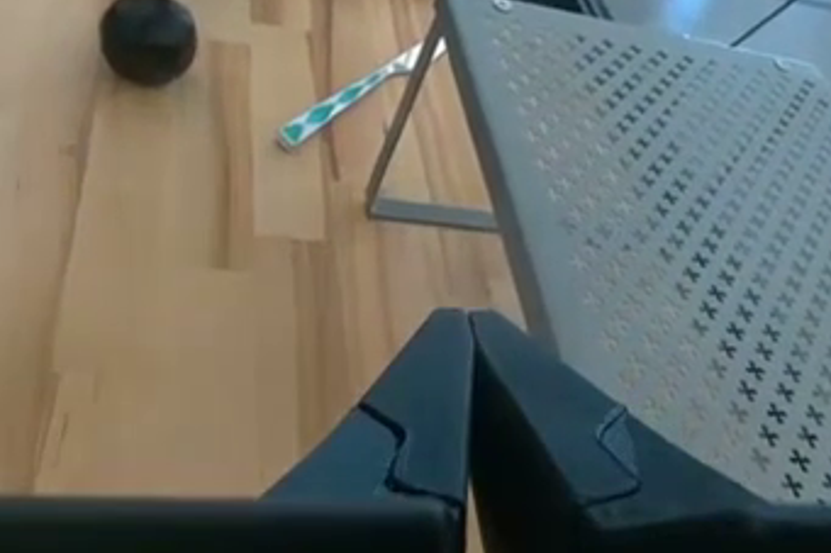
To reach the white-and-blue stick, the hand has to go left.
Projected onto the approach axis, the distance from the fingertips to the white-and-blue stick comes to 43.4 cm.
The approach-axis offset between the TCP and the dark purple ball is 37.8 cm.
